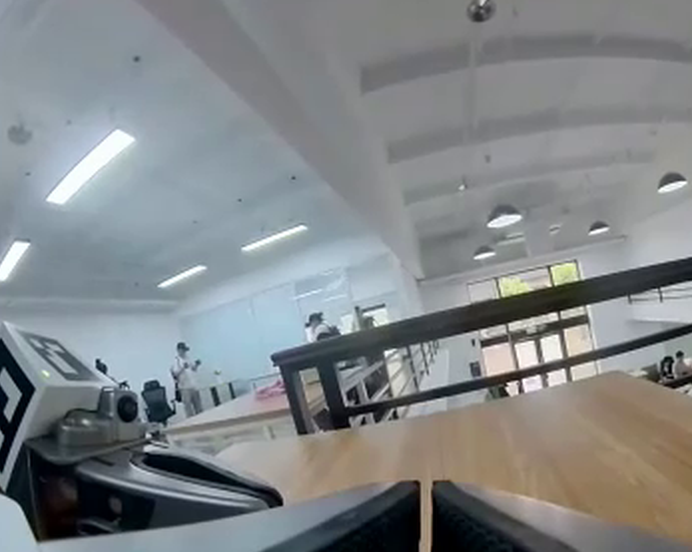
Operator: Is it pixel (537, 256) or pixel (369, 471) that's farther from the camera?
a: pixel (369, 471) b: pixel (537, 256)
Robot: b
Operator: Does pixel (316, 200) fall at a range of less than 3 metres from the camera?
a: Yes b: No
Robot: b
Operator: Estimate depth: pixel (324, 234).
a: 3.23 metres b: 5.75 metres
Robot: b
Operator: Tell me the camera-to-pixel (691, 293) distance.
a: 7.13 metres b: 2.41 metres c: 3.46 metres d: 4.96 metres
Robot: c
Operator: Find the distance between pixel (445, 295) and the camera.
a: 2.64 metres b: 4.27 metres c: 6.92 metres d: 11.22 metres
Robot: c
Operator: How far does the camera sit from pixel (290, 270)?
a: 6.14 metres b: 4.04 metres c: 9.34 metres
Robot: a
